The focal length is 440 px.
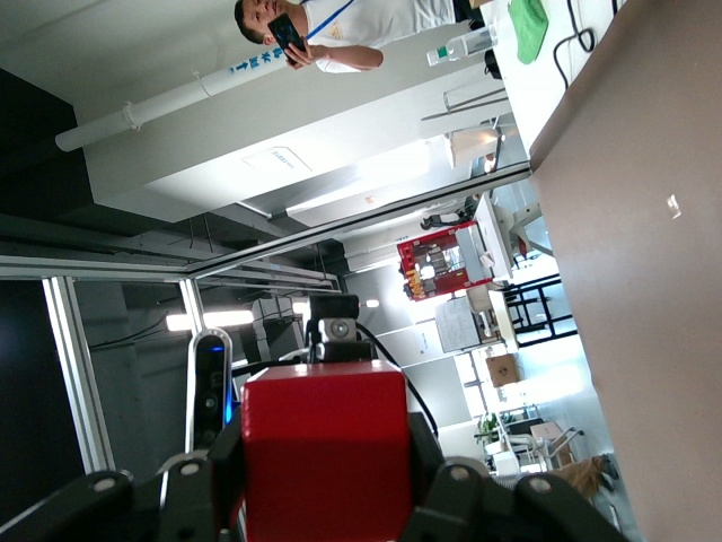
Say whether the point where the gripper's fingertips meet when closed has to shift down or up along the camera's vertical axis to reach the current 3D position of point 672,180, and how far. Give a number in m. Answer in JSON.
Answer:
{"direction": "up", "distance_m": 0.188}

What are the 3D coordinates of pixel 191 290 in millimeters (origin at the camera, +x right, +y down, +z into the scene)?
(-601, 62, 1517)

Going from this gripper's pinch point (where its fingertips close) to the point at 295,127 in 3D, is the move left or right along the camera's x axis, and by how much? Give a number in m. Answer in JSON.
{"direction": "left", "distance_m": 0.443}

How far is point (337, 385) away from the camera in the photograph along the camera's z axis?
0.14 m

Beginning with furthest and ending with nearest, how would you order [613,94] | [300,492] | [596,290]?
[596,290]
[613,94]
[300,492]

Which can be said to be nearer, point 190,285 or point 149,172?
point 190,285

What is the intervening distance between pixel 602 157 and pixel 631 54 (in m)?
0.22

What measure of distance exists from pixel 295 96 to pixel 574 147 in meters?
2.31

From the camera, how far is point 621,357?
1002mm

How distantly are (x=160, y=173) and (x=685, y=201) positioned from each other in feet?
10.44

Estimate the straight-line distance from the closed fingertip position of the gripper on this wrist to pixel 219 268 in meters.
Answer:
1.49

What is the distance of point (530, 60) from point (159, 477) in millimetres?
1157

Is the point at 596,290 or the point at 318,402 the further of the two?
the point at 596,290

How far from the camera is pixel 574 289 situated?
1218 mm

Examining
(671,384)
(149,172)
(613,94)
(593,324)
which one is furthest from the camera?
(149,172)

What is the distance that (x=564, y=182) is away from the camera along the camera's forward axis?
1.05 m

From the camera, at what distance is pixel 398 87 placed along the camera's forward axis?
2724mm

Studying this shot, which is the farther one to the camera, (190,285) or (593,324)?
(190,285)

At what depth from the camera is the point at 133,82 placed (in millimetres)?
3133

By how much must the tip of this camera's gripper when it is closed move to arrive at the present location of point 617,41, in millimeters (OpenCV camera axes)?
(387, -403, 477)

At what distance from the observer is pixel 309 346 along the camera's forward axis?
0.25 m

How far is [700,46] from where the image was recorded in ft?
1.58

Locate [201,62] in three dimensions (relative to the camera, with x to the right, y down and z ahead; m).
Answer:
(-1.144, -1.478, 3.048)

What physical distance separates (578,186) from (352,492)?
99.7cm

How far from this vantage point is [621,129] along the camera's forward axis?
2.317ft

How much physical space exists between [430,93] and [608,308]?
2.20 meters

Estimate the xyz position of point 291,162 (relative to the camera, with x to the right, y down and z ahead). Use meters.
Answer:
(-0.556, -0.851, 3.353)
